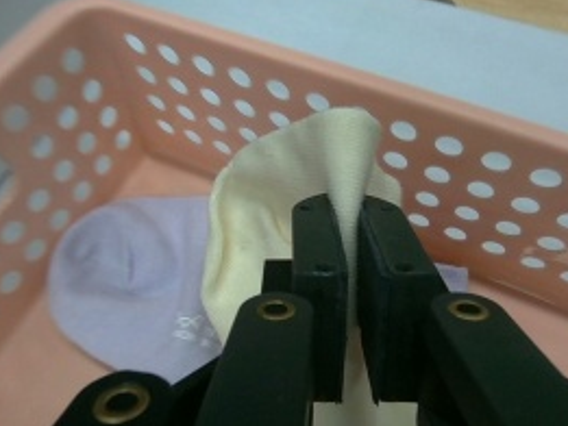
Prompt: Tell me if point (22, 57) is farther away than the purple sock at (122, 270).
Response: No.

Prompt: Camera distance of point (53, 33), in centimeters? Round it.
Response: Roughly 17 centimeters.

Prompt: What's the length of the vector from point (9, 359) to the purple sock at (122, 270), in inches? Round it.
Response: Roughly 2 inches.

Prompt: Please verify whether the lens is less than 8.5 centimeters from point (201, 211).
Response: No.

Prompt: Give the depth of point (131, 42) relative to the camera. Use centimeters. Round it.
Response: Roughly 18 centimeters.

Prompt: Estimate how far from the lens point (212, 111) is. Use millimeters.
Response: Roughly 191 millimeters.

